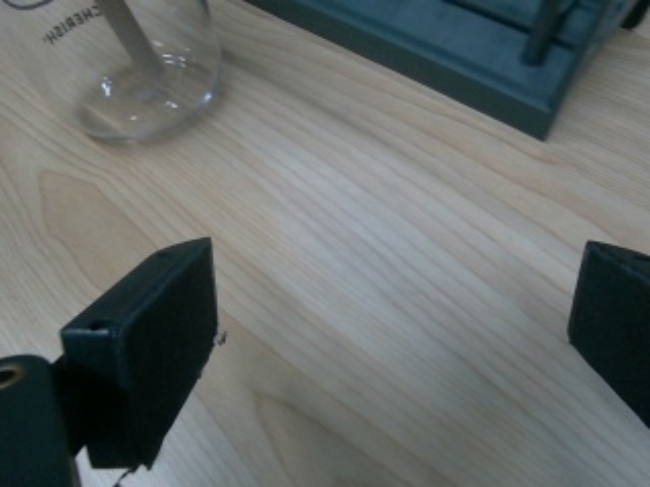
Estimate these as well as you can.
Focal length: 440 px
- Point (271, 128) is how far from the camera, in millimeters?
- 181 mm, roughly.
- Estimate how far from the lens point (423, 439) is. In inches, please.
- Around 4.4 in.
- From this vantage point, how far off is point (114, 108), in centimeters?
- Its depth is about 17.3 cm.
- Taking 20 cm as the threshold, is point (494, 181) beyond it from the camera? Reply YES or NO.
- NO
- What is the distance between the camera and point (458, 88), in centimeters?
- Roughly 17.7 cm.
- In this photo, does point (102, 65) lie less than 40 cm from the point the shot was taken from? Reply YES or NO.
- YES
